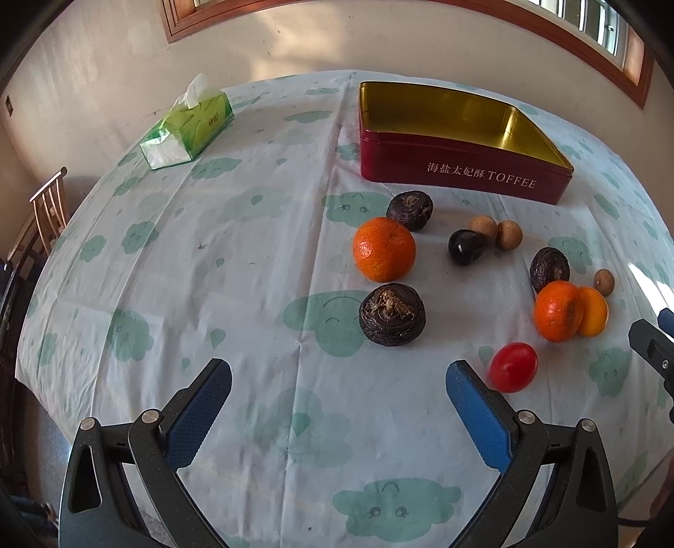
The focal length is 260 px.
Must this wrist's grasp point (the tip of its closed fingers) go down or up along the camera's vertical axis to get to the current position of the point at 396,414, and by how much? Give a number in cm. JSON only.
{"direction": "down", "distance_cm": 3.7}

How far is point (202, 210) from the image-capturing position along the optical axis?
0.22m

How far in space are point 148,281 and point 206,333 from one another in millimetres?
91

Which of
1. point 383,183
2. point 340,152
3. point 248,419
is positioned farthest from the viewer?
point 340,152

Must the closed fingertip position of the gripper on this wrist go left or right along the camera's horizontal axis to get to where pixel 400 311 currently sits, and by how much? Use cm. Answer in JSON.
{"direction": "right", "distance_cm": 3.3}

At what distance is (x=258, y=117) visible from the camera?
13.00 inches

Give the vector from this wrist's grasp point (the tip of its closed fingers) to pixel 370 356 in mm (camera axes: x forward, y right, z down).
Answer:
(16, 19, 7)

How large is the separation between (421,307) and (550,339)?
9.7cm

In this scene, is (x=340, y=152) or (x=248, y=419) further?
(x=340, y=152)

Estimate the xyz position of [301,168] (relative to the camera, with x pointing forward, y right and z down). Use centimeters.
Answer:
(24.2, -3.7, -11.8)

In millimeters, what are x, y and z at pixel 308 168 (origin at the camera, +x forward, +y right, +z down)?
(240, -31, -116)

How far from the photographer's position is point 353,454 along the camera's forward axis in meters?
0.12

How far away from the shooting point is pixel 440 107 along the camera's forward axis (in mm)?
284

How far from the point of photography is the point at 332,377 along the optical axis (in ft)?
0.47

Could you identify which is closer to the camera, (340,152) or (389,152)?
(389,152)

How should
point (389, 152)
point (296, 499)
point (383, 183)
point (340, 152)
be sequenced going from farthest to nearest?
point (340, 152), point (383, 183), point (389, 152), point (296, 499)

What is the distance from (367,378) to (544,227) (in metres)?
0.22

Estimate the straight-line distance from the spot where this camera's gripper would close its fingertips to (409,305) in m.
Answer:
0.05

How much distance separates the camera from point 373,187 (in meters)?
0.22

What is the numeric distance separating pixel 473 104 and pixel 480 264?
0.28 meters

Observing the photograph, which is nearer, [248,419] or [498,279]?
[248,419]

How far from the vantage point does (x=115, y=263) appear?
0.661 feet

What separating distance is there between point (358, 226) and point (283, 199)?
0.07 metres

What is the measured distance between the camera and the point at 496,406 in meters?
0.07

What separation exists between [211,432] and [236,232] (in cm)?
15.5

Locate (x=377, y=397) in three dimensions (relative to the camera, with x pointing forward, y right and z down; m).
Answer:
(0.135, 0.022, 0.063)

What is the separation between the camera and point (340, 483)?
111 millimetres
